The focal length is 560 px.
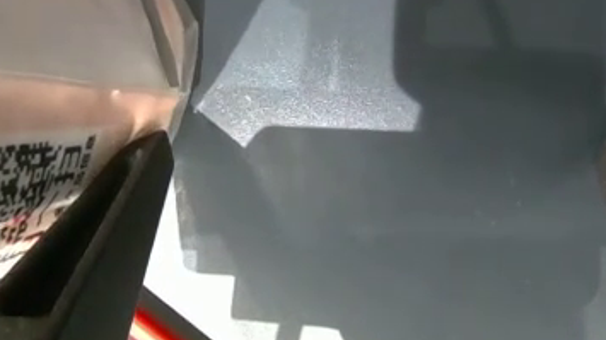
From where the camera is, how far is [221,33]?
0.443 ft

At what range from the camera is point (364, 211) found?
13.5 cm

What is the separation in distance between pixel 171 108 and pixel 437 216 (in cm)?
6.7

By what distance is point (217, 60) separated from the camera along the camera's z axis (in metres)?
0.14

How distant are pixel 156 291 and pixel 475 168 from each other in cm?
8.8

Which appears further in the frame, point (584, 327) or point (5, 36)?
point (584, 327)

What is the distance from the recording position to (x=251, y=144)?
0.452 feet

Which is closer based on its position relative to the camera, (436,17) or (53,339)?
(53,339)

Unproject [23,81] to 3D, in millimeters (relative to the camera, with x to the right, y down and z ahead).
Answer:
(-43, -14, 88)

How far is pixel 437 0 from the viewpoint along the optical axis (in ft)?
0.41

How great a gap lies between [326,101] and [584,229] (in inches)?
2.69

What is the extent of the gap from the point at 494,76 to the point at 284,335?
0.271ft

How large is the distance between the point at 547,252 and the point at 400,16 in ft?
0.22

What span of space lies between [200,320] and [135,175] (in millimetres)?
56

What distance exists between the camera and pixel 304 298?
0.464 ft

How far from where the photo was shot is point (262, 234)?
0.14 meters

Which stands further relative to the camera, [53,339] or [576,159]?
[576,159]

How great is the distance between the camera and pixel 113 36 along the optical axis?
0.363 feet

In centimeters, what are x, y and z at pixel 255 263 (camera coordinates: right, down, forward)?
(-1.2, 2.4, 14.2)

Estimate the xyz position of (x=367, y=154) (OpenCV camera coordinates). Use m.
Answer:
(0.016, -0.004, 0.133)

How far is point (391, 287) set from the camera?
13.7 cm
